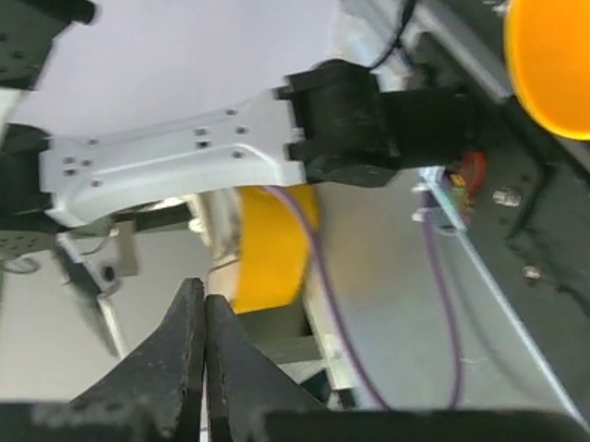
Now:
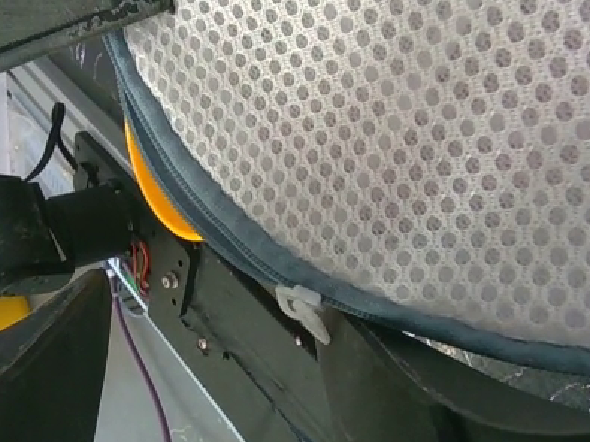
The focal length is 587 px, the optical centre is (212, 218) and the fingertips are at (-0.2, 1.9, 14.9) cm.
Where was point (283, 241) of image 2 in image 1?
out of view
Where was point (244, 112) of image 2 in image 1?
out of view
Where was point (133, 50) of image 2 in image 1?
out of view
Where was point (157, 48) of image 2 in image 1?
out of view
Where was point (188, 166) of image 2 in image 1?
out of view
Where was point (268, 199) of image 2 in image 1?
out of view
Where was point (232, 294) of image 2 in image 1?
[588, 221]
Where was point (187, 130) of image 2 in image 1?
out of view
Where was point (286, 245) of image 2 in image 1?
out of view
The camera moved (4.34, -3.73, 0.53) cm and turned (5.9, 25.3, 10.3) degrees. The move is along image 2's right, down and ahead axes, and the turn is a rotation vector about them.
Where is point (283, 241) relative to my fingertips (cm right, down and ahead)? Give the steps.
In image 1: out of view, so can't triangulate
Estimated depth ~ 13.4 cm
Right of the camera = (x - centre x) * depth / focal length = (283 - 212) * 13.4 / 587 = 1.6 cm
Down from the camera = (y - centre y) * depth / focal length = (241 - 218) * 13.4 / 587 = 0.5 cm
Offset = (right, down, depth) - fingertips = (1.6, 0.5, 13.4) - (-0.2, 1.9, 14.9) = (1.8, -1.4, -1.5) cm
Between the fingers? no
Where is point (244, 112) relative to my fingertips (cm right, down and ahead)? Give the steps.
In image 1: out of view, so can't triangulate
Estimated depth ~ 12.9 cm
Right of the camera = (x - centre x) * depth / focal length = (244 - 212) * 12.9 / 587 = 0.7 cm
Down from the camera = (y - centre y) * depth / focal length = (112 - 218) * 12.9 / 587 = -2.3 cm
Offset = (right, down, depth) - fingertips = (0.7, -2.3, 12.9) - (-0.2, 1.9, 14.9) = (0.9, -4.2, -2.0) cm
Between the fingers? no
